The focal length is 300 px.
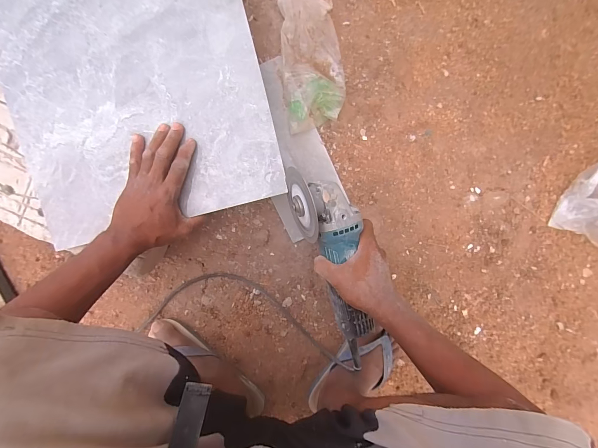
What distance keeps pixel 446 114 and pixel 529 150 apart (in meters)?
0.166

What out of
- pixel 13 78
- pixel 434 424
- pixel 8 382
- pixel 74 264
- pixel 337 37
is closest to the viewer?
pixel 8 382

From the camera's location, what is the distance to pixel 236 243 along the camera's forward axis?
21.87 inches

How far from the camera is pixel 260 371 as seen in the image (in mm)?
590

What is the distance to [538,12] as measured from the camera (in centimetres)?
53.5

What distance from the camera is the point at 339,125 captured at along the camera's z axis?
54.3 cm

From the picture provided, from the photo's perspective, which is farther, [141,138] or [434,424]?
[141,138]

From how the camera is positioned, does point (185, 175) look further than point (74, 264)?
Yes

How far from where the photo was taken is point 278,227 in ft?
1.831

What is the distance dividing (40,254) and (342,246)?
559 millimetres

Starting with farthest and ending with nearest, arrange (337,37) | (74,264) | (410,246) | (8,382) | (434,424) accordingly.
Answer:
(410,246)
(337,37)
(74,264)
(434,424)
(8,382)

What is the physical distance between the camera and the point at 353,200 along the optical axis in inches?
22.24

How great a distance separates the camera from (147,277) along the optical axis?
564 mm

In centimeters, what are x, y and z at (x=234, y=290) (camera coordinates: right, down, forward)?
(-12.3, 12.6, 57.3)

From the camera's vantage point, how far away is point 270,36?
51.2 cm

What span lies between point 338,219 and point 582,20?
0.598 meters

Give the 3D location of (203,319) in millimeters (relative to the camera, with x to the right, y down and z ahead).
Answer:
(-183, 181, 574)

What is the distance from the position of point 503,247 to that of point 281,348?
467mm

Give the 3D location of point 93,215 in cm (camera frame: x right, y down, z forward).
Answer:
(-29.6, -1.2, 42.7)

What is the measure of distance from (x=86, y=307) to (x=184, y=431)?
192 mm

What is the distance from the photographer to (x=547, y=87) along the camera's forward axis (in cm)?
54.0

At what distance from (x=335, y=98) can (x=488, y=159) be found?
0.299m

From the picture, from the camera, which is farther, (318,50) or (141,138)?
(318,50)
